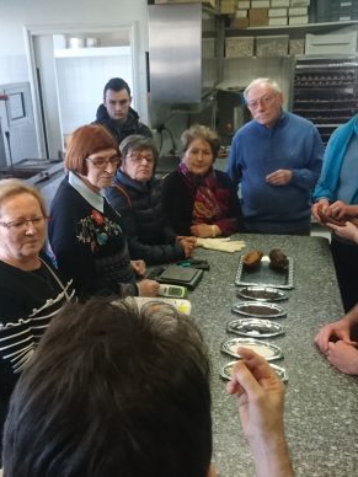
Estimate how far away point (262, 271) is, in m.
2.115
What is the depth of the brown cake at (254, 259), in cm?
217.6
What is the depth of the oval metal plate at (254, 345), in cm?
156.2
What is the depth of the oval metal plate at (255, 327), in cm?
168.3
